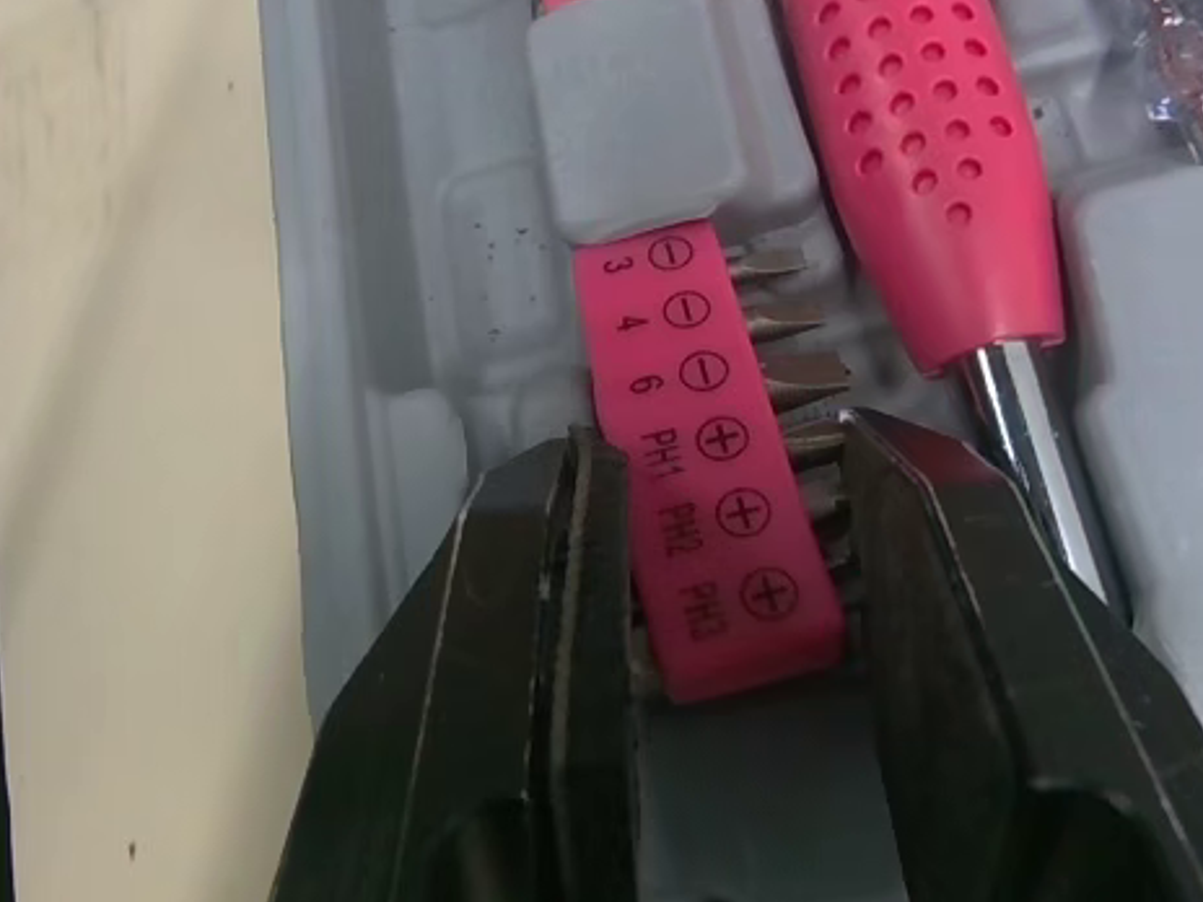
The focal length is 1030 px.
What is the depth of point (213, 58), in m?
0.157
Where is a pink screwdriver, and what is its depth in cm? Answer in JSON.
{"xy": [916, 97], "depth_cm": 10.5}
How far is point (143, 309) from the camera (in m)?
0.147
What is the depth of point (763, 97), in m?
0.114
